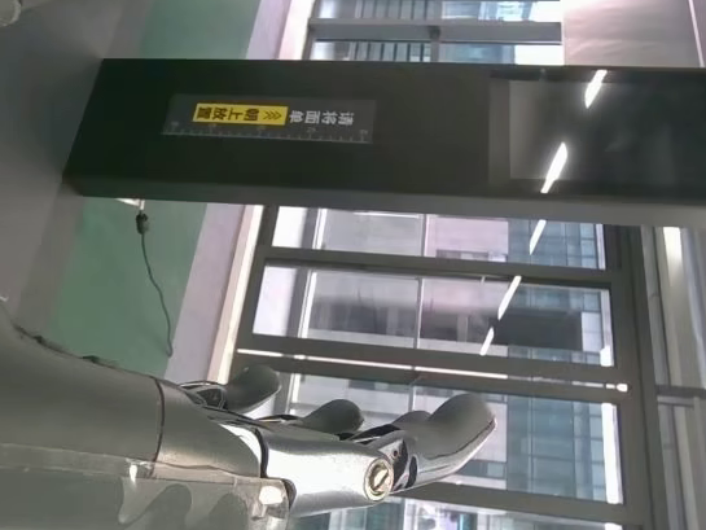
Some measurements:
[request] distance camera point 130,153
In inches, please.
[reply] 21.4 inches.
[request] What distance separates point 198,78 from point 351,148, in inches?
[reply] 7.2 inches.
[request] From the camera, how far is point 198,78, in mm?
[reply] 574 millimetres.
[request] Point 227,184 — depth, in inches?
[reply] 20.6 inches.
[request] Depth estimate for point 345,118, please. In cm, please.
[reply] 54.2 centimetres.
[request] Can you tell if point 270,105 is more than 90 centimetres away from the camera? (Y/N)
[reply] N.
